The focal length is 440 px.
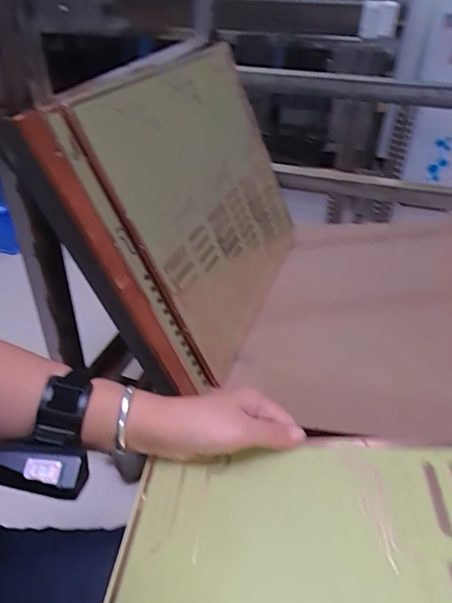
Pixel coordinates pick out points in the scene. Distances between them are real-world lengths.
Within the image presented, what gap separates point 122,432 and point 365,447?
0.20m

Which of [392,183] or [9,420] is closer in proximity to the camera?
[9,420]

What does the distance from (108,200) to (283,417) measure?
33.4cm

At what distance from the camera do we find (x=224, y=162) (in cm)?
83.8

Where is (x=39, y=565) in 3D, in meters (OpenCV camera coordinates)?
(-0.153, 0.217, 0.362)

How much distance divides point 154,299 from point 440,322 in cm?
47.4

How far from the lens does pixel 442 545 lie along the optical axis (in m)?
0.29

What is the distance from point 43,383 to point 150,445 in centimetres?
10.0

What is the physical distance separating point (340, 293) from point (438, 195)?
12.18 inches

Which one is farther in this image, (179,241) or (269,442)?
(179,241)

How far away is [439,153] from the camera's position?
1.66m

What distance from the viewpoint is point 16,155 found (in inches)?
18.88

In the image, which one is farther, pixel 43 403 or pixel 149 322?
pixel 149 322

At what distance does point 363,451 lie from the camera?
0.35m

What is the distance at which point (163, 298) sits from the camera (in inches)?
23.83

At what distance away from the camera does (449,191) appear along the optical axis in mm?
960

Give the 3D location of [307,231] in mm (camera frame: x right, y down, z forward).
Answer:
(198, -169, 1068)

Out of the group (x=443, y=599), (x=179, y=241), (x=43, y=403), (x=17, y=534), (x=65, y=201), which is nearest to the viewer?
(x=443, y=599)

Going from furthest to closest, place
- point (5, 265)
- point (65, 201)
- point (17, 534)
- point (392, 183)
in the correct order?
1. point (5, 265)
2. point (392, 183)
3. point (65, 201)
4. point (17, 534)

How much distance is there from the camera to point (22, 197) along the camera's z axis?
1.701 ft

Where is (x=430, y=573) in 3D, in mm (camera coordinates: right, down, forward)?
(130, 173, 280)

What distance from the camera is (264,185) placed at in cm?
92.6

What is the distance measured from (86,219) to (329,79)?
64.2 cm
